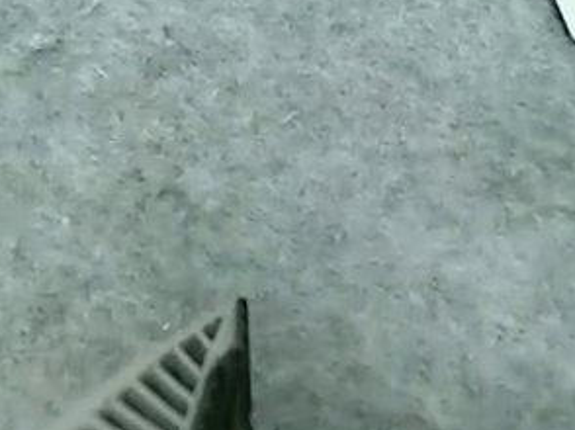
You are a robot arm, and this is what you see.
(1) I want to know how far point (525, 139) is from point (108, 30). Report lengths in centimetres. Roughly is fine.
Solution: 12 cm
(2) Depth to point (79, 217), please. Report lengths in centimetres. Roughly is fine.
Solution: 19 cm
(3) Tell me if point (525, 139) is beyond 17 cm from the camera. Reply YES or NO.
Solution: YES
